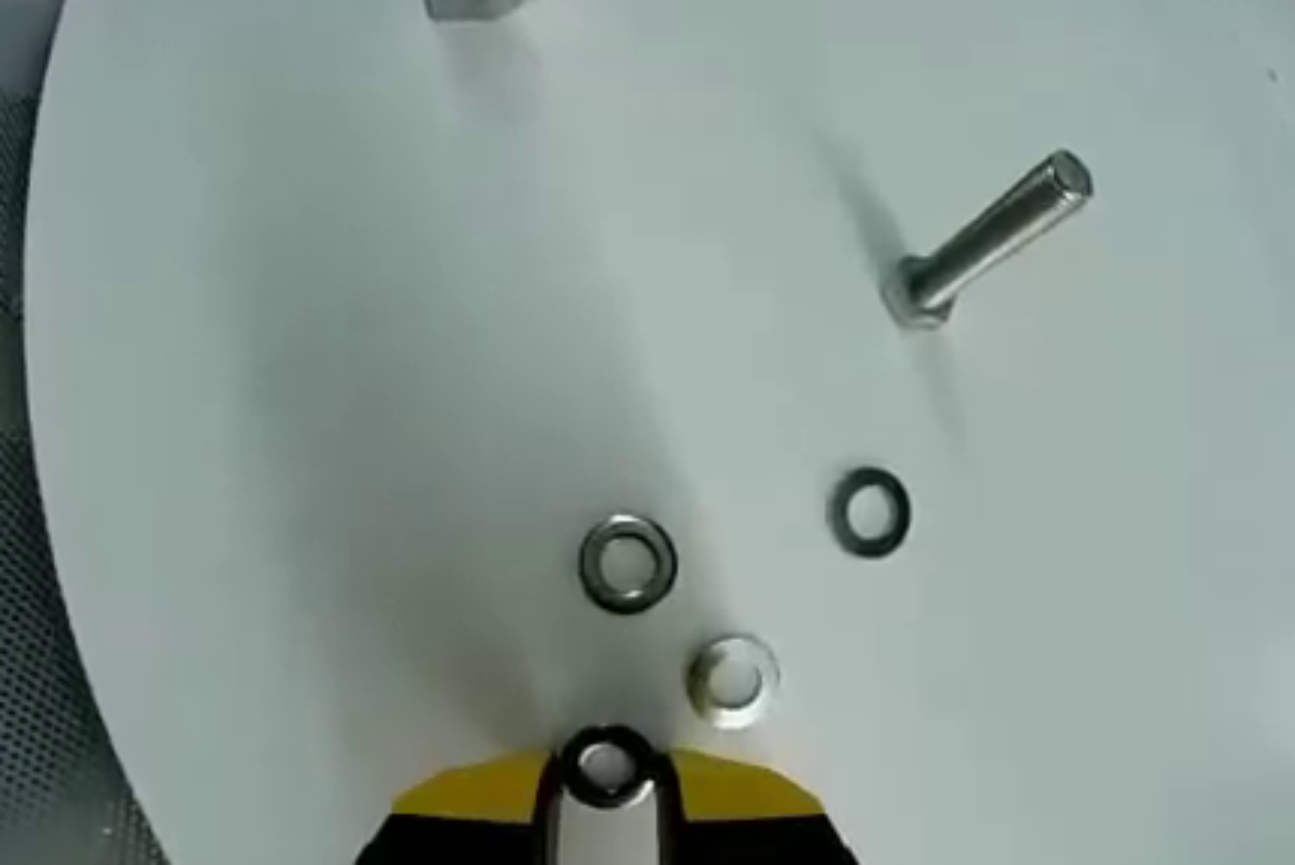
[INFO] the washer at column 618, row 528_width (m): 0.019
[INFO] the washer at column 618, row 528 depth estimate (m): 0.127
